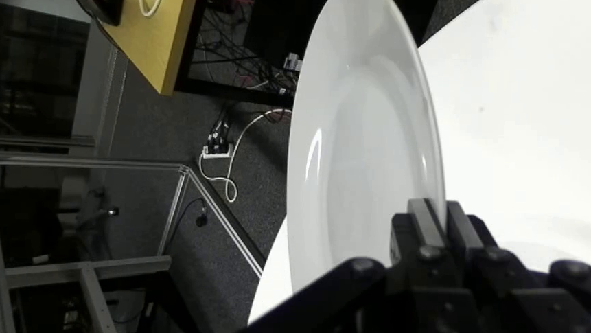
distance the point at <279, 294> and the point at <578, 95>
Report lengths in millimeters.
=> Around 427 millimeters
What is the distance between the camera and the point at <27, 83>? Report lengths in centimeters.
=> Around 364 centimeters
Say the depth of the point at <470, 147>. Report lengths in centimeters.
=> Around 39 centimeters
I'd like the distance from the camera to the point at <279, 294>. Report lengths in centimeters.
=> Around 61 centimeters
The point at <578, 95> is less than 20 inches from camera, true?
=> Yes
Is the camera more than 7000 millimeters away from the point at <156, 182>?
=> No
